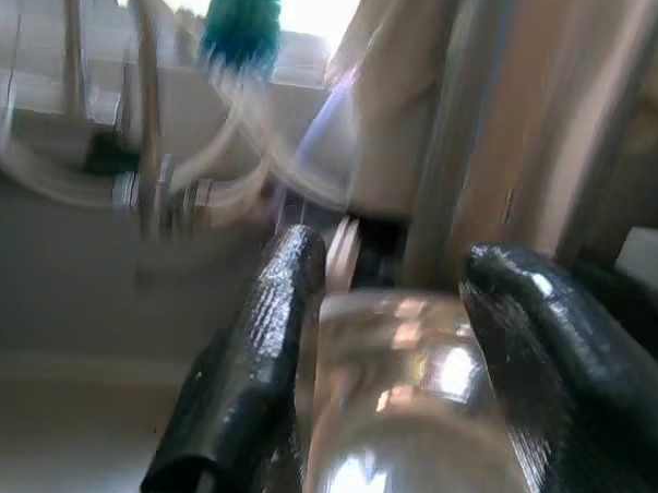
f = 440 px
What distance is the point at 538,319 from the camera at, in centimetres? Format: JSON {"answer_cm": 6.5}
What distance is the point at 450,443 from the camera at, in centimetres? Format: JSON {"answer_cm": 18.2}
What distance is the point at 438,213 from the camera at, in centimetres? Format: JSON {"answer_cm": 29.5}
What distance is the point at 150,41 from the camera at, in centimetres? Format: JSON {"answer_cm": 29.3}
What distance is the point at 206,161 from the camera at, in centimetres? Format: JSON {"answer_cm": 46.2}
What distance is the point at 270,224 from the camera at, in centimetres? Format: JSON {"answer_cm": 45.9}
